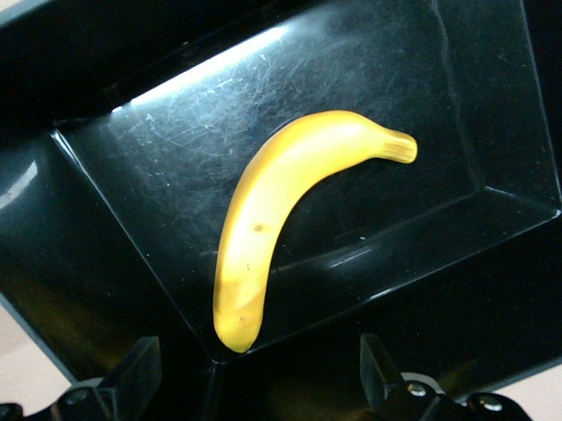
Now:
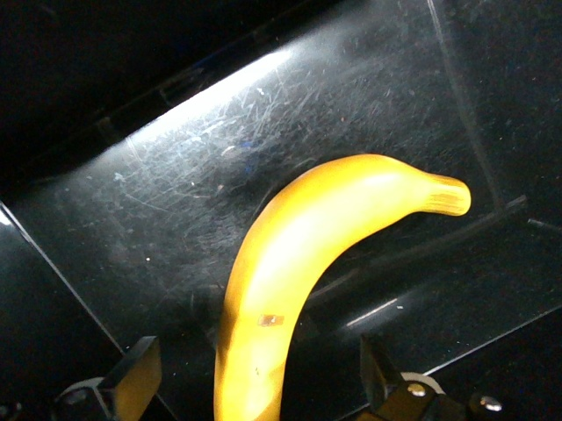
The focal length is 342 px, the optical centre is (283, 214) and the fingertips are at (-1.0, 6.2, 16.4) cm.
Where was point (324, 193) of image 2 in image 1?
[304, 135]
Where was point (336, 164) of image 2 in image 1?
[316, 116]
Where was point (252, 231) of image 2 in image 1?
[249, 166]
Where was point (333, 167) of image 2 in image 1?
[313, 118]
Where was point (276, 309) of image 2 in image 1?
[265, 220]
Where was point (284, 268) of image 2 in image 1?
[272, 189]
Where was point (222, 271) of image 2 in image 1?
[225, 198]
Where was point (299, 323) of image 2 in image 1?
[282, 241]
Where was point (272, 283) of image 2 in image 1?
[263, 199]
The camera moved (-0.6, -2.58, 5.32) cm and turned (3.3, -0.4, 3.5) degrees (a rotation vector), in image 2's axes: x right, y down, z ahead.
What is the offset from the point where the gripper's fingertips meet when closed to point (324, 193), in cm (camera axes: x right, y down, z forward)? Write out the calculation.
Match in image 1: (304, 135)
Lens distortion: small
With the camera's turn undone = (304, 135) rotated by (-3.3, 0.4, -3.5) degrees = (302, 154)
Shift in y = 154 - 193 = -39 px
Pixels from centre = 154 - 214 = -60 px
Depth = (focal length * move down - pixels from centre * move ahead) / shift = (342 * (-2.58) - (-60) * 5.32) / (-39) = (-882.36 - (-319.2)) / (-39) = -563.16 / (-39) = 14.4 cm
Right of the camera = (x - centre x) * depth / focal length = (324 - 283) * 14.4 / 342 = 1.7 cm
Down from the camera = (y - centre y) * depth / focal length = (193 - 214) * 14.4 / 342 = -0.9 cm
Offset = (right, down, depth) - fingertips = (1.7, -0.9, 14.4) - (-1.0, 6.2, 16.4) = (2.7, -7.1, -2.0) cm
Between the fingers? no
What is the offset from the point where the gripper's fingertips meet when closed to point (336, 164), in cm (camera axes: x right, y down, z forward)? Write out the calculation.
Match in image 1: (316, 116)
Lens distortion: small
With the camera's turn undone = (316, 116) rotated by (-3.3, 0.4, -3.5) degrees = (313, 135)
Shift in y = 135 - 164 = -29 px
Pixels from centre = 135 - 214 = -79 px
Depth = (focal length * move down - pixels from centre * move ahead) / shift = (342 * (-2.58) - (-79) * 5.32) / (-29) = (-882.36 - (-420.28)) / (-29) = -462.08 / (-29) = 15.9 cm
Right of the camera = (x - centre x) * depth / focal length = (336 - 283) * 15.9 / 342 = 2.5 cm
Down from the camera = (y - centre y) * depth / focal length = (164 - 214) * 15.9 / 342 = -2.3 cm
Offset = (right, down, depth) - fingertips = (2.5, -2.3, 15.9) - (-1.0, 6.2, 16.4) = (3.5, -8.5, -0.5) cm
Between the fingers? no
